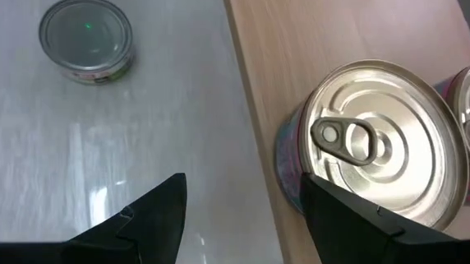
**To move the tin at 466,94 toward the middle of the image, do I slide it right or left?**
Left

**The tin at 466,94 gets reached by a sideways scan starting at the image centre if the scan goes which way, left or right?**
Right

